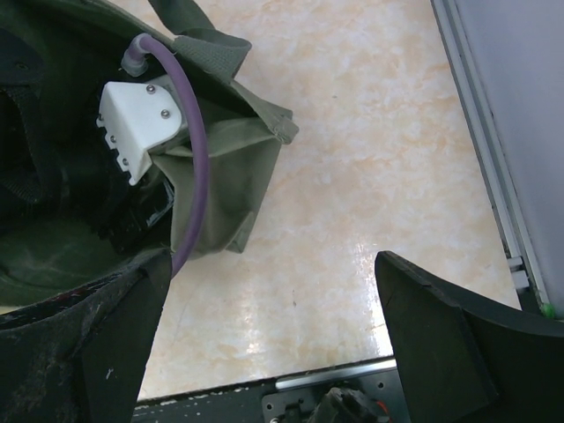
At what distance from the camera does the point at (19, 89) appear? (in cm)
I'd estimate 16.3 centimeters.

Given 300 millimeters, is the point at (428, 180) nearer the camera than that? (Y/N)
N

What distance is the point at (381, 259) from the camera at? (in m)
Roughly 0.145 meters.

